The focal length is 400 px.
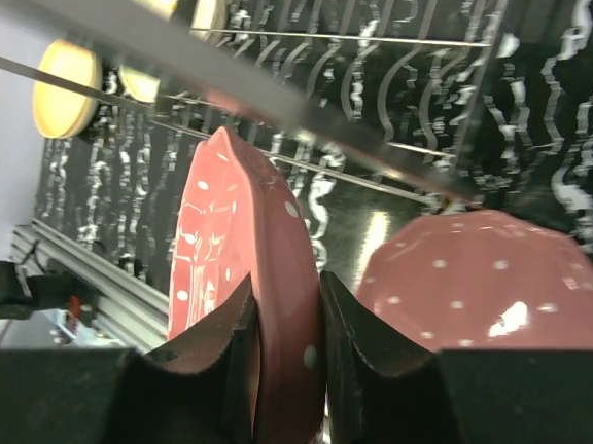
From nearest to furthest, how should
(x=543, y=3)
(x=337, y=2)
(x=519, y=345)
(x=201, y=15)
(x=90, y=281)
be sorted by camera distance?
(x=519, y=345) → (x=543, y=3) → (x=337, y=2) → (x=201, y=15) → (x=90, y=281)

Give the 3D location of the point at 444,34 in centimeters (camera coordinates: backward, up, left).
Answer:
(-35.7, 16.6, -13.1)

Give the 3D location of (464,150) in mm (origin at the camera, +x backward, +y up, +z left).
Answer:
(-341, 60, -143)

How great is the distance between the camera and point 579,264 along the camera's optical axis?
10.26 inches

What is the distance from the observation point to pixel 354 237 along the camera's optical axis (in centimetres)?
39.9

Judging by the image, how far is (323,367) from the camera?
11.6cm

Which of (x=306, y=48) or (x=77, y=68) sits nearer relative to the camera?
(x=306, y=48)

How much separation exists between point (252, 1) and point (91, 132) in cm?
40.4

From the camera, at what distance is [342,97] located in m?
0.416

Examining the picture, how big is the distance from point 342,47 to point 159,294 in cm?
41.3

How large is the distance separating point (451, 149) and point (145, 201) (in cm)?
45.2

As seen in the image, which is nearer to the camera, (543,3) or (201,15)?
(543,3)

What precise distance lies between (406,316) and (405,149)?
15.1 cm

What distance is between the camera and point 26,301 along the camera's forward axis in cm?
63.6

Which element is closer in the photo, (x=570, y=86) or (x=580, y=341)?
(x=580, y=341)

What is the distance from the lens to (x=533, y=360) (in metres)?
0.033

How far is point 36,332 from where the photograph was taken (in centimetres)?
81.3

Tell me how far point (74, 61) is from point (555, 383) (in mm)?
886

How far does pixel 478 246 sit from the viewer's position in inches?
11.32

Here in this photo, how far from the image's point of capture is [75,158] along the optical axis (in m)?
0.755

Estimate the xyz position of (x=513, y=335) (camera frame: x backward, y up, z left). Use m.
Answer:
(-0.282, -0.081, -0.153)

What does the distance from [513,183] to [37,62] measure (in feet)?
3.202

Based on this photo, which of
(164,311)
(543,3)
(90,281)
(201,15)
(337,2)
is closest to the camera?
(543,3)
